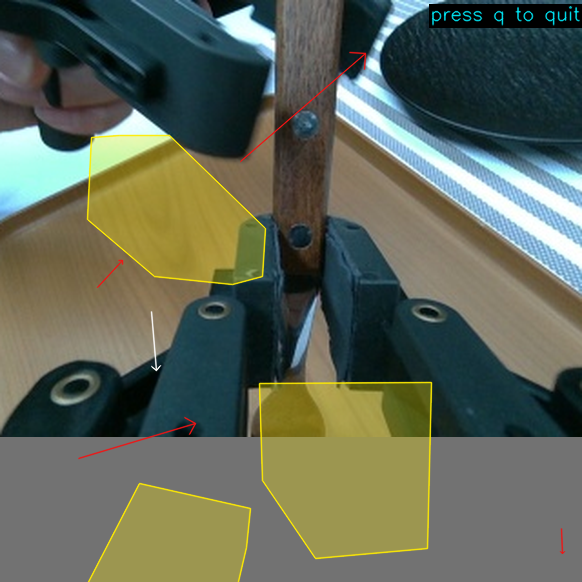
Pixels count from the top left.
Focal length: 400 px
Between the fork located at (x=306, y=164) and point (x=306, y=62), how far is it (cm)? 2.0
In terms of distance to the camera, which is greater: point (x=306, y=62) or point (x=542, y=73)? point (x=542, y=73)
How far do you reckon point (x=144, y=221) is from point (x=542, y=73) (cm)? 29.6
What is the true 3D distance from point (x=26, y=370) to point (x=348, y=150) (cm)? 23.3
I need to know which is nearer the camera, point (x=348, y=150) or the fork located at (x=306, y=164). fork located at (x=306, y=164)
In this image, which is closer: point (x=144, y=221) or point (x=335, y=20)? point (x=335, y=20)
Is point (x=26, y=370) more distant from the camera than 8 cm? yes
